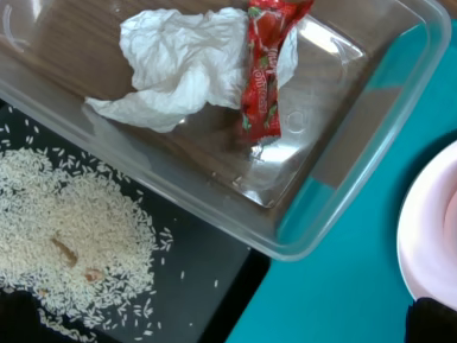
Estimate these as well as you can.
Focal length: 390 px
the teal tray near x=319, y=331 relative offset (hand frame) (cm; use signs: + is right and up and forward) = [8.7, -21.1, 18.4]
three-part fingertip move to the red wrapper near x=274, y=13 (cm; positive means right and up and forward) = [3.9, 5.5, 25.4]
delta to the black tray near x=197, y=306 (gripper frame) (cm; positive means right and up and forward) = [-2.5, -18.6, 19.0]
